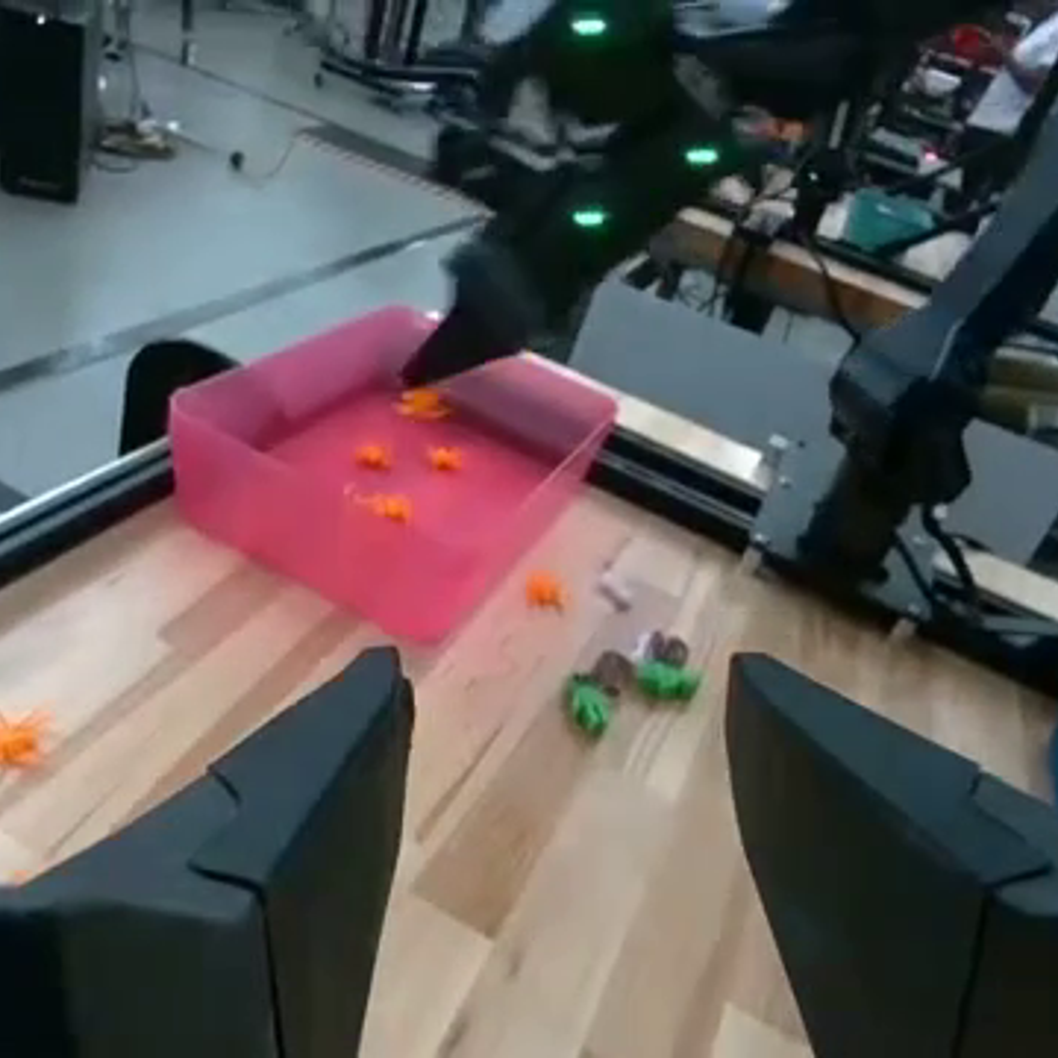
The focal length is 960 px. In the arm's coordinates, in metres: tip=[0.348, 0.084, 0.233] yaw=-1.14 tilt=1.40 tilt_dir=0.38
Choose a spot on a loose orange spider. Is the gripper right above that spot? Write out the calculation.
Loose orange spider: at (4, 733)
Where the gripper would land: below the picture
Gap right in the picture ≈ -0.149 m
Gap up in the picture ≈ 0.202 m
Picture right, in the arm's axes = (cos(yaw), sin(yaw)) = (cos(-1.14), sin(-1.14)) = (0.418, -0.909)
Picture up, in the arm's axes = (-sin(yaw), cos(yaw)) = (0.909, 0.418)
Move = gap right × picture right + gap up × picture up = -0.149 × (0.418, -0.909) + 0.202 × (0.909, 0.418) = (0.121, 0.220) m
Goal = tip + move = (0.348, 0.084) + (0.121, 0.220) = (0.469, 0.304) m
Length of the move = √(0.121² + 0.220²) = 0.251 m
Lined up (within 0.02 m)? 0.251 ≥ 0.02, so no
